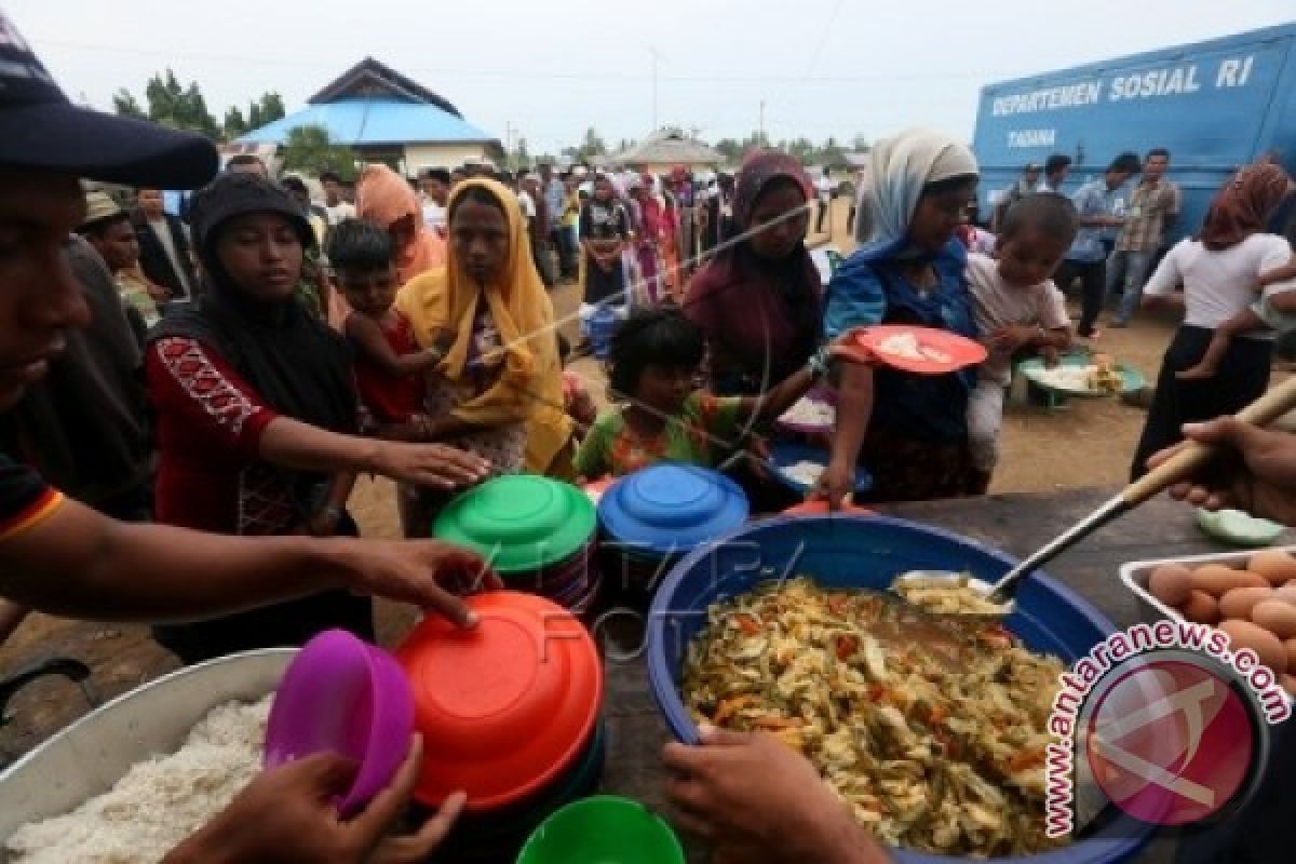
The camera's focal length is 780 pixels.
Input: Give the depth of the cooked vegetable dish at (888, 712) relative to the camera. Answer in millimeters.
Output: Somewhere near 886 mm.
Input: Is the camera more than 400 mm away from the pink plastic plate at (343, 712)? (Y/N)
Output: Y.
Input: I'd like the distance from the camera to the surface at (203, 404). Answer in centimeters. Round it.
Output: Approximately 122 cm.
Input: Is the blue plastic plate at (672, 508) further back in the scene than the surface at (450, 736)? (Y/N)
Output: Y.
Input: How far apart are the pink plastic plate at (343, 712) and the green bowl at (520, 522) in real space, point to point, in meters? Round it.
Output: That's roughly 0.33 m.
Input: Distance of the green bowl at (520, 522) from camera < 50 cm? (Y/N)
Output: N.
